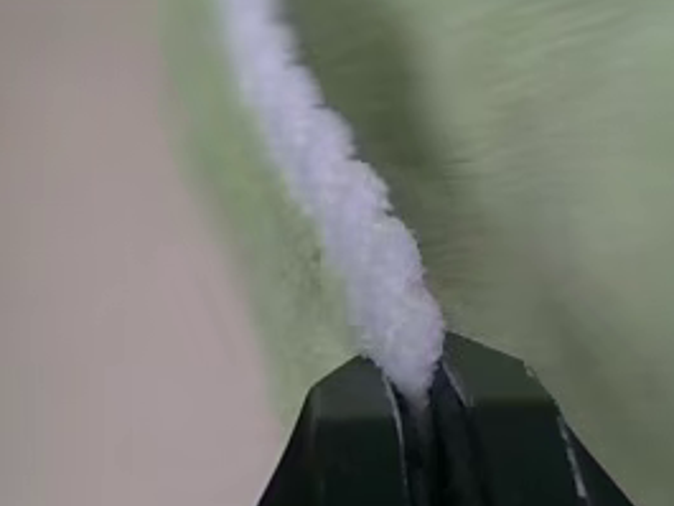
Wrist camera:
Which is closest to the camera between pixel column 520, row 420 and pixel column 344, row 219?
Pixel column 520, row 420.

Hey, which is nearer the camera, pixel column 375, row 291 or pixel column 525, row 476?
Pixel column 525, row 476.

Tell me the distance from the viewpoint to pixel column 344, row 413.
Roughly 3.0 inches.

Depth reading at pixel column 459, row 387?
Roughly 3.1 inches.

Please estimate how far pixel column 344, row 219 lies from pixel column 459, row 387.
Roughly 1.0 inches.

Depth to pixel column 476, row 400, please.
Roughly 3.0 inches.

